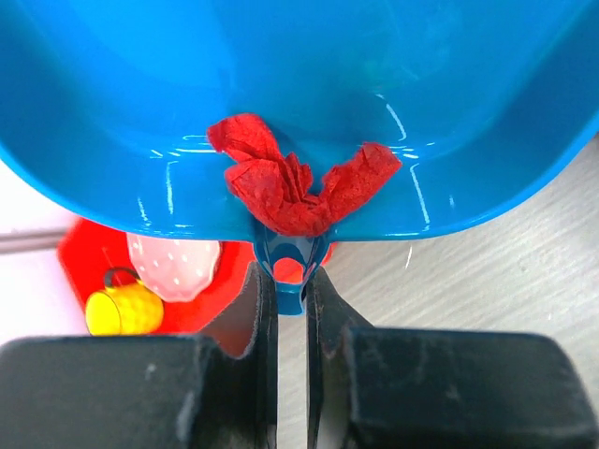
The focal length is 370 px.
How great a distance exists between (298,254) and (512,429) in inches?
2.49

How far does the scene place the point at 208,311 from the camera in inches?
22.54

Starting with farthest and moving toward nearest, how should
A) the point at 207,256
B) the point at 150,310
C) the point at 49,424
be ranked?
1. the point at 150,310
2. the point at 207,256
3. the point at 49,424

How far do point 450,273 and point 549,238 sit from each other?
10.0cm

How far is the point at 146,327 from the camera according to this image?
1.927 ft

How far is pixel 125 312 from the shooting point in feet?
1.808

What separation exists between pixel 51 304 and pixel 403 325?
549 millimetres

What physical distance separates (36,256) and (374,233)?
2.306 ft

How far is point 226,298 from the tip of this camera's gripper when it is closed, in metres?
0.428

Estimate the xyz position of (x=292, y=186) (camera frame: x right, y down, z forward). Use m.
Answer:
(-0.002, -0.009, 0.080)

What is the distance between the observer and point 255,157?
8.2cm

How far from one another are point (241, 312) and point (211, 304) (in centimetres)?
50.0

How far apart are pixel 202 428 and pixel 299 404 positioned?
52.9cm

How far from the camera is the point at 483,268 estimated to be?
1.268 feet

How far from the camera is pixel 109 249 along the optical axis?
65.8 cm

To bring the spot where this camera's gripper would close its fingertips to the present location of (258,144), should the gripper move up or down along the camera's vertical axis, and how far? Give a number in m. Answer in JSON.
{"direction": "up", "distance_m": 0.037}

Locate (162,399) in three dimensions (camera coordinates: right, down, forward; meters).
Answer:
(-0.012, 0.015, 0.031)

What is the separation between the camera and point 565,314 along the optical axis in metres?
0.354

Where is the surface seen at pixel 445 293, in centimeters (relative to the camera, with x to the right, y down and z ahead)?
(16.1, 7.4, 40.6)

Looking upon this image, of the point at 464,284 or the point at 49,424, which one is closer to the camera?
the point at 49,424

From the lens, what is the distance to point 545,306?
362 millimetres

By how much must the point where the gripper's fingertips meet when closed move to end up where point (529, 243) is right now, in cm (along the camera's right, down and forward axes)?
(23.2, -0.1, 21.5)

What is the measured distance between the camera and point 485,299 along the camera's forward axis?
388 mm

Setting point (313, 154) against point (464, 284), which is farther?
point (464, 284)

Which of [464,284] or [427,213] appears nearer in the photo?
[427,213]

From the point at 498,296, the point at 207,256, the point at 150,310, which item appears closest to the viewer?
the point at 498,296

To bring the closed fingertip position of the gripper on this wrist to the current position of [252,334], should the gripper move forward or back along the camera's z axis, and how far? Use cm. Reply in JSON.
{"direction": "back", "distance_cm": 7.2}
